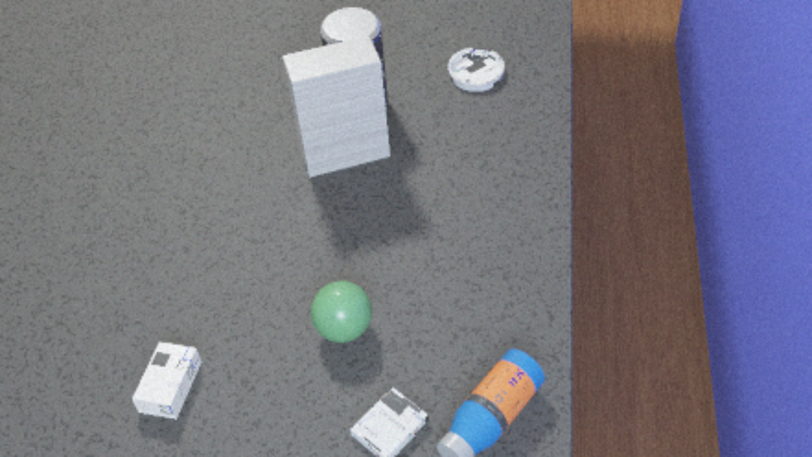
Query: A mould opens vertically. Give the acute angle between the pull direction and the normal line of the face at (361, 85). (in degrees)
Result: approximately 90 degrees
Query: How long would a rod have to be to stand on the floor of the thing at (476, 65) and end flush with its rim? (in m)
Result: approximately 0.009 m
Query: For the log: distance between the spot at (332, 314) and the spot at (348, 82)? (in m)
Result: approximately 0.244 m
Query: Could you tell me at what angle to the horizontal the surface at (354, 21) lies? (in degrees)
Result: approximately 0 degrees
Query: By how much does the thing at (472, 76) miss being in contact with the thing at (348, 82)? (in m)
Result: approximately 0.114 m
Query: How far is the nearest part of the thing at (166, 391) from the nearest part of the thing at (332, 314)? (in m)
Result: approximately 0.107 m
